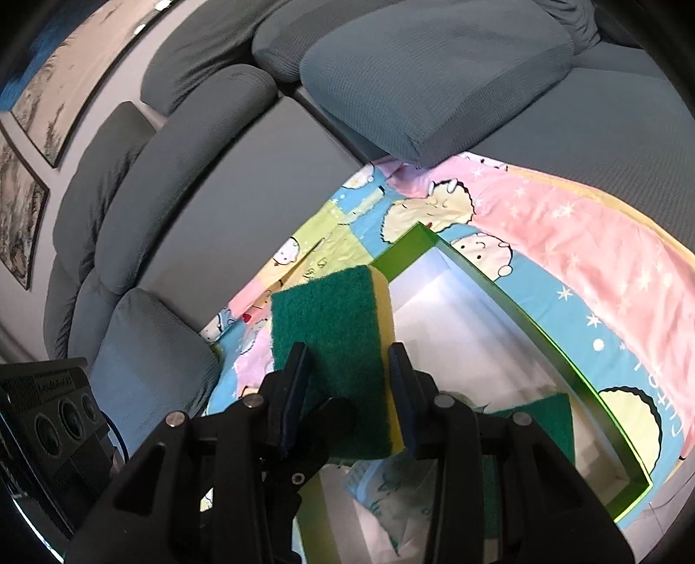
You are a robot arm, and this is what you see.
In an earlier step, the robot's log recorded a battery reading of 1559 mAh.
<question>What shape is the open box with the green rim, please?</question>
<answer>Rectangular</answer>
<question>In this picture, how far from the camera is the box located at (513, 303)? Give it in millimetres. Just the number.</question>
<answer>134</answer>
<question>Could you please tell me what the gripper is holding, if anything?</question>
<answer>The gripper is holding a green and yellow sponge.</answer>
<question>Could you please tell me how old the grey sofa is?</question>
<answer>Can't tell from the photo</answer>
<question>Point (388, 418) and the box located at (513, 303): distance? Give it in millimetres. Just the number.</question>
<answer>96</answer>
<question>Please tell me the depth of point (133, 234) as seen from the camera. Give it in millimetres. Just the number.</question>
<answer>500</answer>
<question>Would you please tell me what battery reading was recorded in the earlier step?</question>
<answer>The recorded battery reading was 1559 mAh.</answer>
